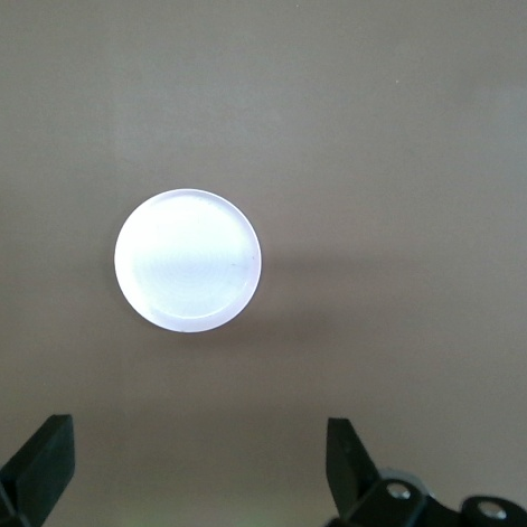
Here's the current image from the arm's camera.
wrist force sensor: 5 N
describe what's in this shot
A round white disc, likely a plate, on a plain grey-brown surface, with two dark gripper fingers at the bottom edge.
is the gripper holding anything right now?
No, nothing held.
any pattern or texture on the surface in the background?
It's mostly plain and smooth, with some soft shadows and faint reflections.
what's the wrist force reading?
The wrist force sensor reads 5 N.
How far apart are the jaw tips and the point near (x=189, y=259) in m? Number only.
0.41
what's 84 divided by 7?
It's 12.
